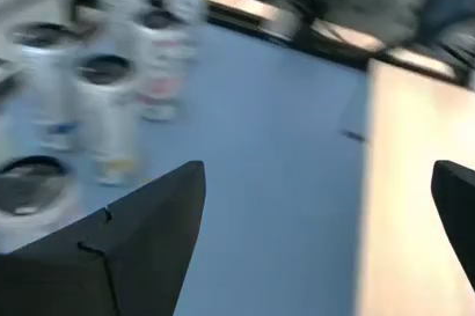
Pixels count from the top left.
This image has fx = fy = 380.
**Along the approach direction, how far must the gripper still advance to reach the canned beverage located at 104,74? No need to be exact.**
28 cm forward.

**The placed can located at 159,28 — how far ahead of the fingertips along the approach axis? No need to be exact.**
The placed can located at 159,28 is 40 cm ahead.

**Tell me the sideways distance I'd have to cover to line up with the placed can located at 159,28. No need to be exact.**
Close to 18 cm to the left.

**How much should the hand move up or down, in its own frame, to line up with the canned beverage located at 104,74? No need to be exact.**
You'd move 4 cm down.

